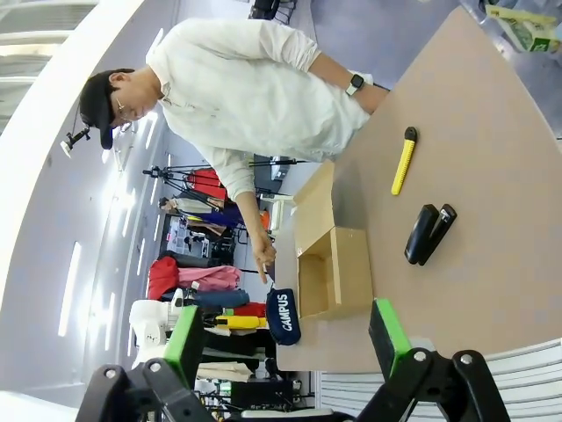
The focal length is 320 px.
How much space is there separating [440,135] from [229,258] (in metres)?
5.800

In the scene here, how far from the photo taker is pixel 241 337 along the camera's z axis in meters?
2.145

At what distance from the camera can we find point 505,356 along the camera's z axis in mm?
437

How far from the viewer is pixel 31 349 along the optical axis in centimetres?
194.6

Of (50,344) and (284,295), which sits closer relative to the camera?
(284,295)

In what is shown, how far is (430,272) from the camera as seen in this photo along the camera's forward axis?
0.515 m

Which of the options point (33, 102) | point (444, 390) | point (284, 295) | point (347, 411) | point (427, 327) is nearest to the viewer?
point (444, 390)

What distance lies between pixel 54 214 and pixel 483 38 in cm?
330.1

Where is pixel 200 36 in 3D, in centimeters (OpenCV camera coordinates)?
(-21.4, -47.5, 72.9)

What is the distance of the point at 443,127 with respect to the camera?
1.687 feet

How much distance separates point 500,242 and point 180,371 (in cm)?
45.0

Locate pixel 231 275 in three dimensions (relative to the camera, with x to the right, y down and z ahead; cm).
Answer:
(-38.9, 45.4, 241.1)

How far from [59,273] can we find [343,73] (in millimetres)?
3259

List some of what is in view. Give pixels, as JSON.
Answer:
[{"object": "box", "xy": [329, 264]}]

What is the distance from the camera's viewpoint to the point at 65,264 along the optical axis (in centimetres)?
286.9

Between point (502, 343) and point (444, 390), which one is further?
point (502, 343)

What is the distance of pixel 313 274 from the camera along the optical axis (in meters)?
0.903

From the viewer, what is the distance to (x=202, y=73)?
2.532 ft
